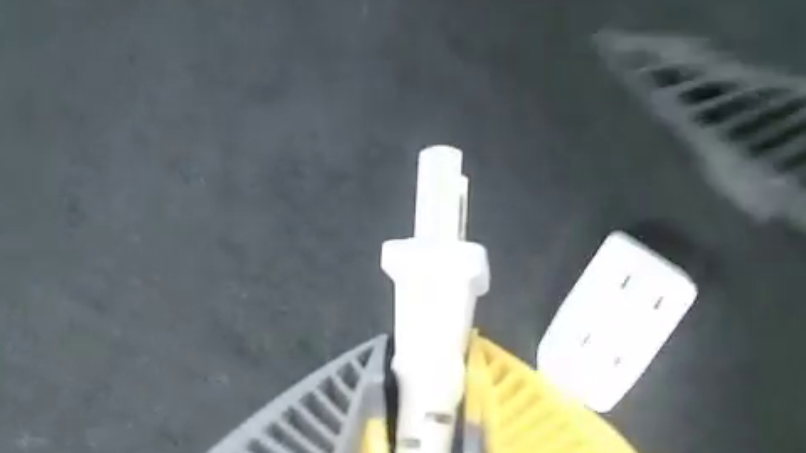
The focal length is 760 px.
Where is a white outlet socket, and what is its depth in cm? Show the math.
Location: (615, 320)
Endpoints: (569, 295), (656, 352)
Apparent size = √((656 - 569)² + (352 - 295)²) = 104 px
True size ≈ 3.3 cm
Depth = focal length × true size / apparent size = 760 × 3.3 / 104 = 24.1 cm
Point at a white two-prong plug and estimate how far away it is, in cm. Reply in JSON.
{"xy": [429, 325], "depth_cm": 12.3}
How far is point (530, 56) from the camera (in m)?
0.25
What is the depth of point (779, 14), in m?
0.23
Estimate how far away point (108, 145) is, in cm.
27.5
